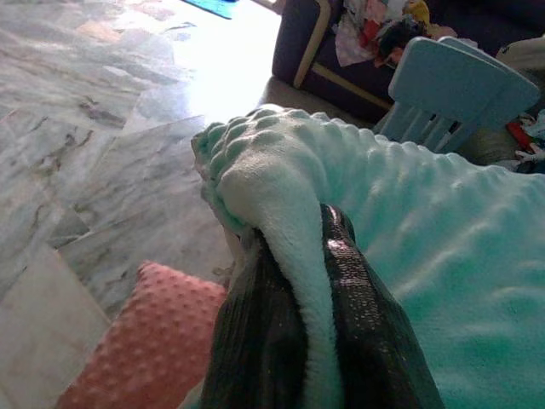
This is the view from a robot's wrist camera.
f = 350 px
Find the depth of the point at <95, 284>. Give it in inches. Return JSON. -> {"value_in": 35.0}
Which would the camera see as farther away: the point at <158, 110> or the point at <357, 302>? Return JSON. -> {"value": "point at <158, 110>"}
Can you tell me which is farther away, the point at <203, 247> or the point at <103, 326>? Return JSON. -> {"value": "point at <203, 247>"}
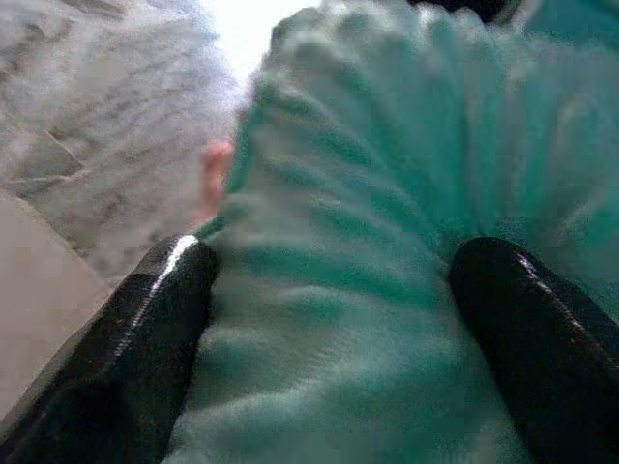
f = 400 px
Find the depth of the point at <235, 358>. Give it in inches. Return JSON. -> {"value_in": 2.8}
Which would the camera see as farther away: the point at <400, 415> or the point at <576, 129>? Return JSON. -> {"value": "point at <576, 129>"}
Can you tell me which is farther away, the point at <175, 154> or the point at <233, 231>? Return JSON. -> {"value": "point at <175, 154>"}
